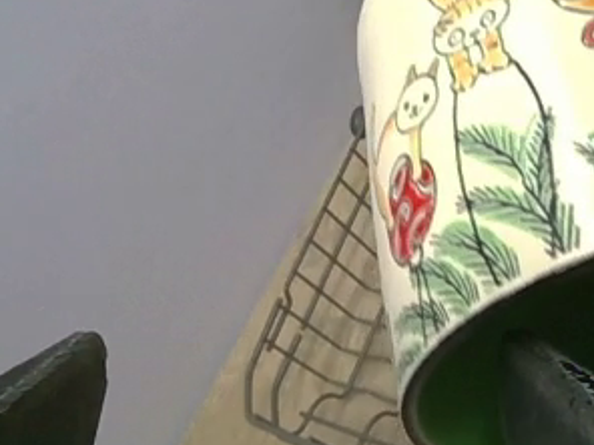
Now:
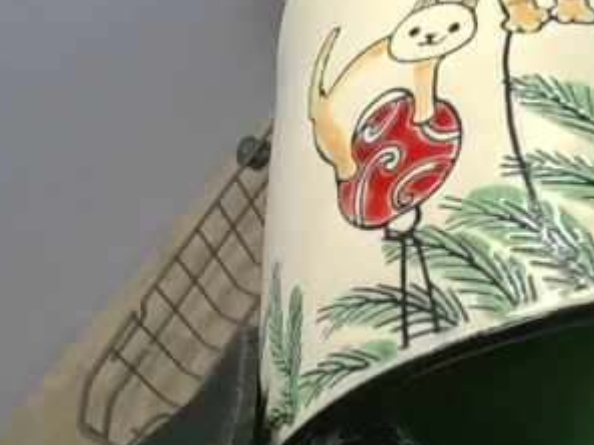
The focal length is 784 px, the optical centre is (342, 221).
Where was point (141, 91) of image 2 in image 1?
[247, 87]
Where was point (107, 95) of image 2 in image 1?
[215, 98]
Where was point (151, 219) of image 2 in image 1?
[284, 209]
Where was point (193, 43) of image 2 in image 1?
[288, 29]
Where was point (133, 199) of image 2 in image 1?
[262, 193]
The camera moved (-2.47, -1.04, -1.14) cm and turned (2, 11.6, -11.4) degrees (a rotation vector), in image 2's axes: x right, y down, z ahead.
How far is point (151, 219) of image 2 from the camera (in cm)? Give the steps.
Match in image 1: (284, 209)
Lens distortion: small
With the camera's turn undone = (284, 209) rotated by (-2, -11.6, 11.4) degrees = (122, 209)
Shift in x = 122 − 151 = -29 px
Pixels from centre = 122 − 342 = -220 px
Depth = (focal length × move right − pixels from centre × move ahead) ÷ shift = (784 × (-2.47) − (-220) × (-1.14)) ÷ (-29) = (-1936.48 − 250.8) ÷ (-29) = -2187.28 ÷ (-29) = 75.4 cm
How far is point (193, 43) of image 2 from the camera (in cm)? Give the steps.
Match in image 1: (288, 29)
Lens distortion: small
With the camera's turn undone = (288, 29) rotated by (-2, -11.6, 11.4) degrees = (164, 29)
Shift in x = 164 − 193 = -29 px
Pixels from centre = 164 − 342 = -178 px
Depth = (focal length × move right − pixels from centre × move ahead) ÷ shift = (784 × (-2.47) − (-178) × (-1.14)) ÷ (-29) = (-1936.48 − 202.92) ÷ (-29) = -2139.4 ÷ (-29) = 73.8 cm
